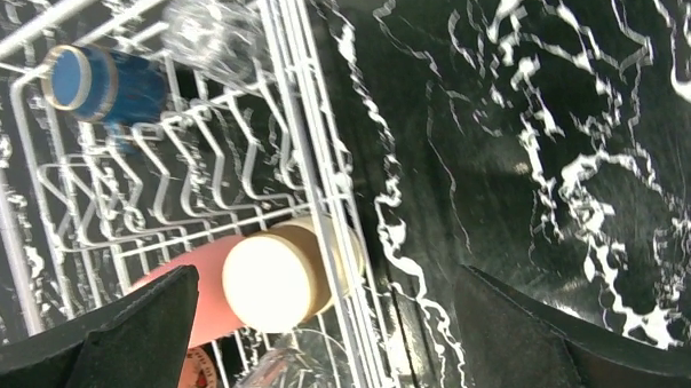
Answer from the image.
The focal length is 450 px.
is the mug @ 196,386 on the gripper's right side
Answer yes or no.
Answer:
No.
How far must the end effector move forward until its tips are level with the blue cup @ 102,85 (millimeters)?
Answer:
225 millimeters.
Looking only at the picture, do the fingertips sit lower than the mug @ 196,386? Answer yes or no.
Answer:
No.
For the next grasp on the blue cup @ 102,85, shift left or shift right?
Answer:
Left.
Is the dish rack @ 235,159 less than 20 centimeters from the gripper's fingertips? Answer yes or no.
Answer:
No.
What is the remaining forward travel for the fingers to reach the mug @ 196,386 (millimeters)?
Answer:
65 millimeters.
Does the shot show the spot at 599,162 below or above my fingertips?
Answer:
Above.
